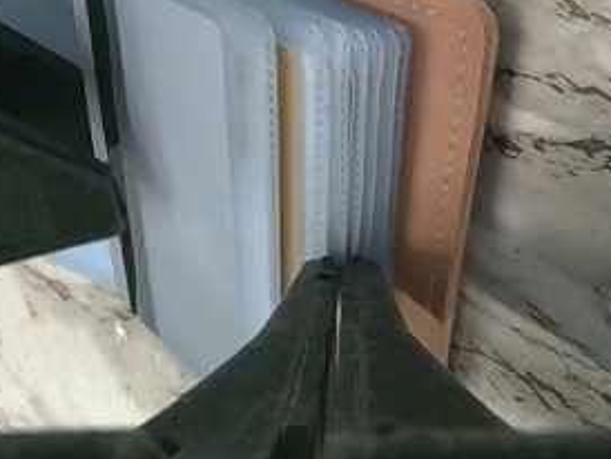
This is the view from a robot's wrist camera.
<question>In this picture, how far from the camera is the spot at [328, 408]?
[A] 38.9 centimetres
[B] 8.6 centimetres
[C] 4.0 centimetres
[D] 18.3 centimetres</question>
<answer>B</answer>
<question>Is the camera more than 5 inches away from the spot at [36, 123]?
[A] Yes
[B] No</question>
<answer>A</answer>
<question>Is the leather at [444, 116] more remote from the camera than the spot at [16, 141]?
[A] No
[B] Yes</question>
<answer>A</answer>
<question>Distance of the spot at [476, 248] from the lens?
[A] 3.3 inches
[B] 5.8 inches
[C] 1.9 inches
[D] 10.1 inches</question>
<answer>B</answer>
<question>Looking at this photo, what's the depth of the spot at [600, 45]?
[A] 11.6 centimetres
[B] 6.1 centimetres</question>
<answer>A</answer>
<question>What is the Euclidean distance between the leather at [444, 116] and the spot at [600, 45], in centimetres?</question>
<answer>2.6 centimetres</answer>
